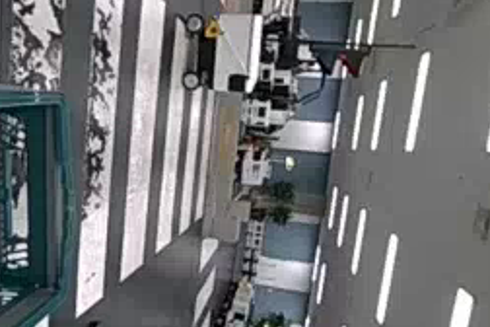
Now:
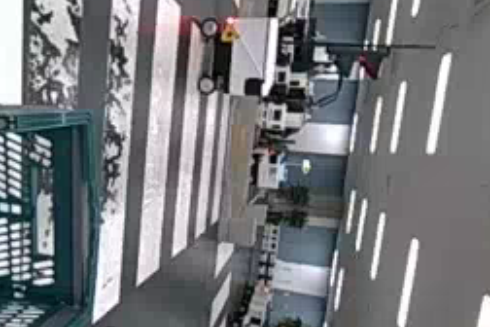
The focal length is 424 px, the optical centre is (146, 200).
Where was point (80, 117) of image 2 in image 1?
[53, 97]
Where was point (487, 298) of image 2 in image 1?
[461, 291]
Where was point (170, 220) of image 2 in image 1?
[154, 216]
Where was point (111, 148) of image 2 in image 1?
[94, 142]
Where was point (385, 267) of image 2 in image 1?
[366, 263]
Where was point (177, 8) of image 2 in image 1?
[162, 4]
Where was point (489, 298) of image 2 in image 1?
[463, 291]
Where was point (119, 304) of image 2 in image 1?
[103, 299]
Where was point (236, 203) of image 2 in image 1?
[220, 199]
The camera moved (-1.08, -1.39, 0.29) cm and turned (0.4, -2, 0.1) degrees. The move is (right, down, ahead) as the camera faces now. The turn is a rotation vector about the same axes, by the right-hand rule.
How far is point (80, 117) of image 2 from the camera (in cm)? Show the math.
Same point in image 1: (53, 97)
Lens distortion: small
With the camera's turn undone = (53, 97) rotated by (-0.4, 2, -0.1) degrees = (68, 101)
Parallax in y = 101 - 117 = -16 px
Pixels from centre = 101 - 200 = -99 px
Depth = (focal length * move down - pixels from centre * move ahead) / parallax = (424 * (-1.39) - (-99) * 0.29) / (-16) = (-589.36 - (-28.71)) / (-16) = -560.65 / (-16) = 35.0 cm
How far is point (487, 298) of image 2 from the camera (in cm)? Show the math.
Same point in image 1: (461, 291)
Lens distortion: small
With the camera's turn undone = (461, 291) rotated by (-0.4, 2, -0.1) degrees = (485, 296)
Parallax in x = 485 - 487 = -2 px, too small to triangulate
Estimated depth ≈ 340.9 cm
